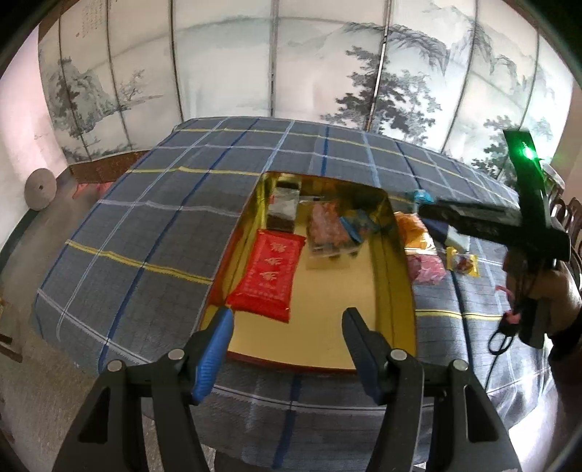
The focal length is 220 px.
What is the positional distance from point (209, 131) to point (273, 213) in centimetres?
42.7

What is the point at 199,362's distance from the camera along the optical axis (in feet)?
0.229

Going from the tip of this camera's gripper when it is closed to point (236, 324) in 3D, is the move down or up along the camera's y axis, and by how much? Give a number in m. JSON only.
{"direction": "down", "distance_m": 0.039}

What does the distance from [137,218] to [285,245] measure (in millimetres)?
248

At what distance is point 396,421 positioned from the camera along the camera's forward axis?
42 millimetres

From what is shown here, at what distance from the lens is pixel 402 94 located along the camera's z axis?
771mm

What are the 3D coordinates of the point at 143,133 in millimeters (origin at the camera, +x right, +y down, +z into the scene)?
(-916, -750, 1064)

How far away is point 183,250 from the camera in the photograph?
0.263 m

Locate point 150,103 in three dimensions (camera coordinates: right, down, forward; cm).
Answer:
(-79.6, -85.2, 90.2)

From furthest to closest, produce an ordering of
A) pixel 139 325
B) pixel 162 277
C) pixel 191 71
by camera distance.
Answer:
pixel 191 71 > pixel 162 277 > pixel 139 325

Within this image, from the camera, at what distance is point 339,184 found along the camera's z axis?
0.295 metres

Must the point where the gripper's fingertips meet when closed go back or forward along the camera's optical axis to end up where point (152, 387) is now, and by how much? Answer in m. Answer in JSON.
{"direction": "back", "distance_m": 0.078}

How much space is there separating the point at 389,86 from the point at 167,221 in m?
1.078

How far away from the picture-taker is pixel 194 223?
0.964ft

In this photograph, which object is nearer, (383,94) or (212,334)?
(212,334)

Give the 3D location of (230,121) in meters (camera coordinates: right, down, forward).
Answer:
(-0.171, -0.389, 0.578)

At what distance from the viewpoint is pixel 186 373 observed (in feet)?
0.215

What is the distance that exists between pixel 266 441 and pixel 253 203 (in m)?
0.264

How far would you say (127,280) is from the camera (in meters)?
0.229

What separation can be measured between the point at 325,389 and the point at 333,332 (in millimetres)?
59

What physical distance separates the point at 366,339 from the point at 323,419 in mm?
131

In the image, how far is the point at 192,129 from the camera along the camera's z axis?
54.5 cm

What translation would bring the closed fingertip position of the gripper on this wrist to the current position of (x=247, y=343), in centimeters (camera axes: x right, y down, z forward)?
(-3.8, 5.5, 6.9)

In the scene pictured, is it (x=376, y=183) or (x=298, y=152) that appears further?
(x=298, y=152)

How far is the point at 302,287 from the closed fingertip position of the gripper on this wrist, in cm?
11.2

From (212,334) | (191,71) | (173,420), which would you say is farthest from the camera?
(191,71)

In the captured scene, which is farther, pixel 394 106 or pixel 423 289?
pixel 394 106
